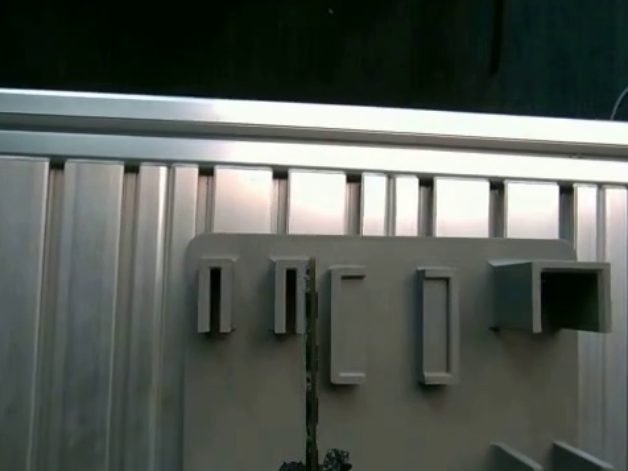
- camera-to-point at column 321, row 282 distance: 269 mm
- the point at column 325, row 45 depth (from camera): 1134 mm
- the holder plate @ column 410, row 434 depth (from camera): 267 mm
